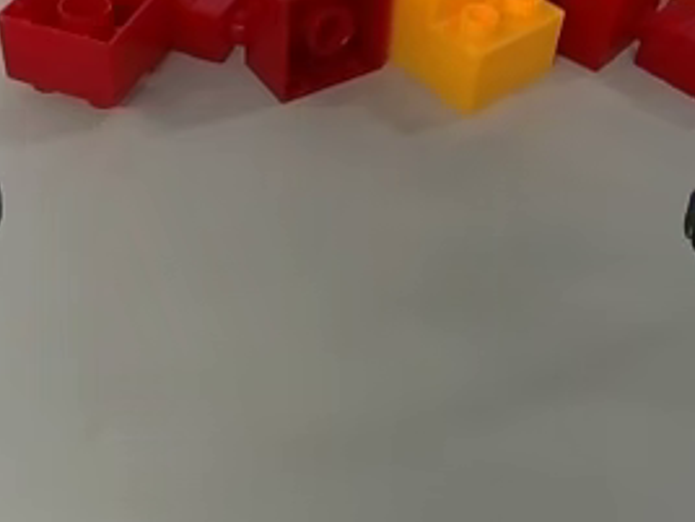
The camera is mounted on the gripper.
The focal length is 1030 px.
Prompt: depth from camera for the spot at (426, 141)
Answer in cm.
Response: 23.3 cm.

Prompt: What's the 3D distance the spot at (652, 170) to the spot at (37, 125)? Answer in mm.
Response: 139 mm.

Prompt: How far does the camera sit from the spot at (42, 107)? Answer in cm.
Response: 22.9 cm.

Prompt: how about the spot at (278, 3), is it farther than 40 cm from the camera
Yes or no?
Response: No.

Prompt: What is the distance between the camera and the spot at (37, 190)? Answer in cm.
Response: 21.2 cm.

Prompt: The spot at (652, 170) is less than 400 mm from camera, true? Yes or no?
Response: Yes.

